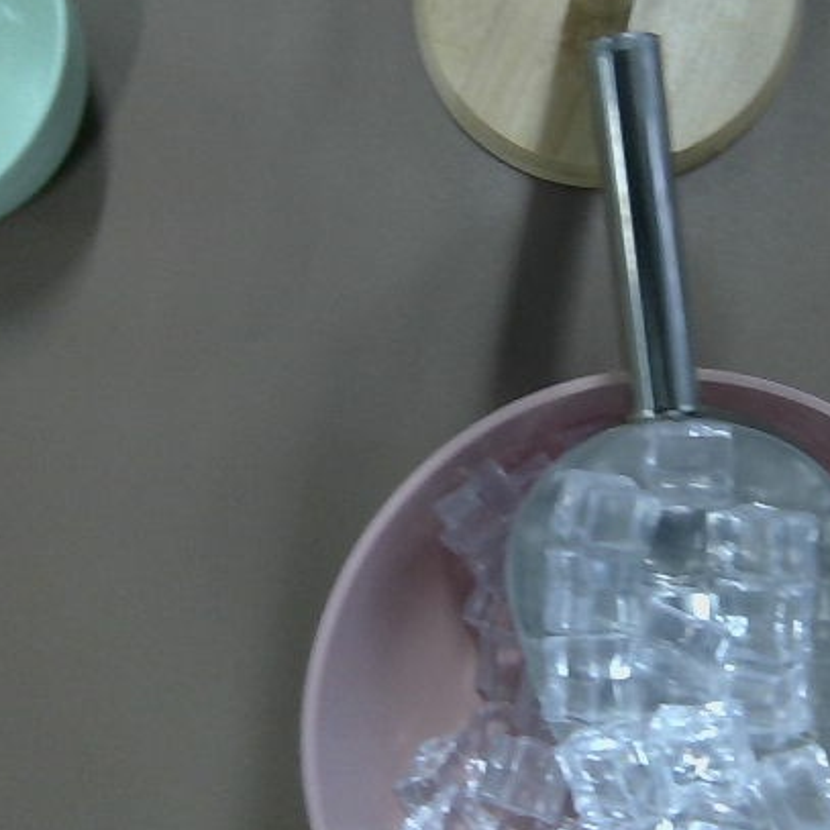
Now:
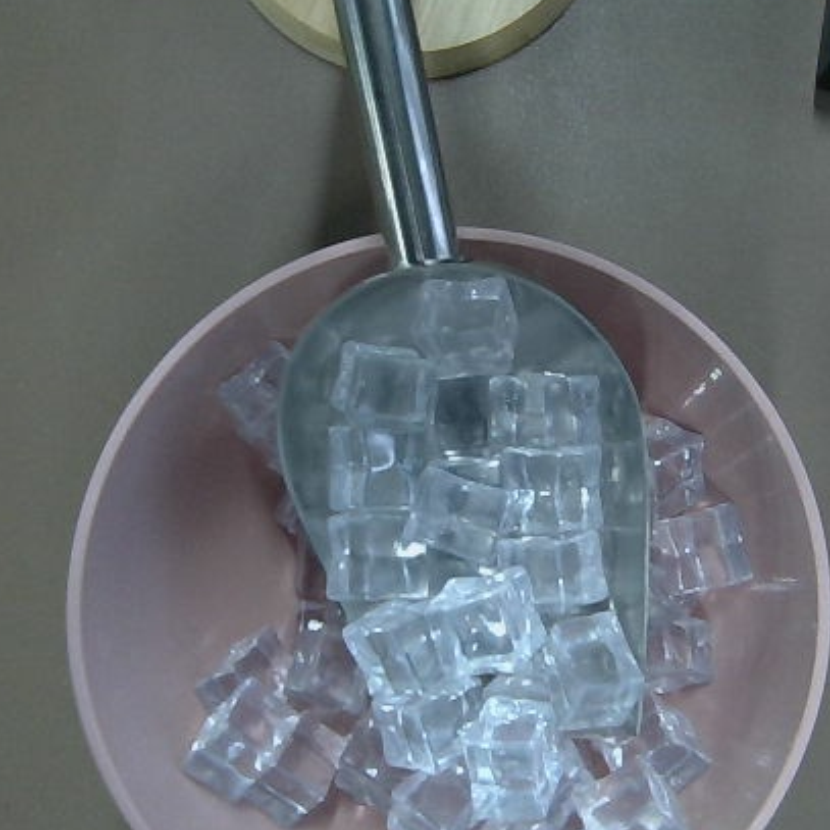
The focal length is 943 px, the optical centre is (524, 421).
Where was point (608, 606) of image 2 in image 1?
[816, 737]
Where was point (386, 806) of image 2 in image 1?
out of view
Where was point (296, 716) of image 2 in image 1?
[494, 823]
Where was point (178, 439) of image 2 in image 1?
[397, 551]
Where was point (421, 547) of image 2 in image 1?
[631, 669]
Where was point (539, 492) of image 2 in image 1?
[751, 622]
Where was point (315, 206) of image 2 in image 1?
[501, 316]
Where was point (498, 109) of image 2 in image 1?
[681, 219]
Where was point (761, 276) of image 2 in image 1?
out of view
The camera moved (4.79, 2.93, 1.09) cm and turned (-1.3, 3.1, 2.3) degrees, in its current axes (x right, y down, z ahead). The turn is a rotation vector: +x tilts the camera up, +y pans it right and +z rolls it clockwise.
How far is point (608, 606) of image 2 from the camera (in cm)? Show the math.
Match in image 1: (816, 737)
Lens distortion: small
Without the rotation = (816, 737) rotated by (1.3, -3.1, -2.3) degrees = (771, 698)
Disparity in x = 771 - 608 = 163 px
Pixels from centre = 771 - 524 = 247 px
Depth = (focal length * move right - pixels from centre * move ahead) / disparity = (943 * 4.79 - 247 * 1.09) / 163 = (4516.97 - 269.23) / 163 = 4247.74 / 163 = 26.1 cm
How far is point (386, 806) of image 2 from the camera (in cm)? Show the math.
Match in image 1: out of view, so can't triangulate
Depth by eye: about 27.9 cm
